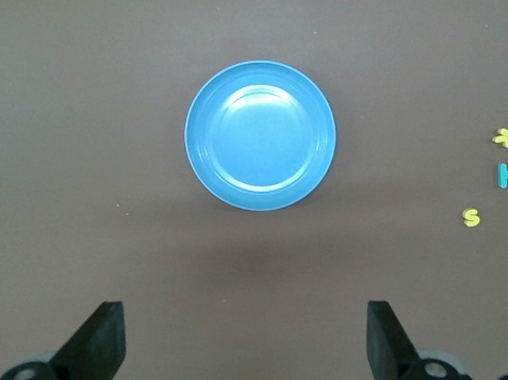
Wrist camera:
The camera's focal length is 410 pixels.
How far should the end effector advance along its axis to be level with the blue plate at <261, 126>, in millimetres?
398 millimetres

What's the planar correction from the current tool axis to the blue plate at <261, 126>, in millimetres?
left 6 millimetres, up 66 millimetres

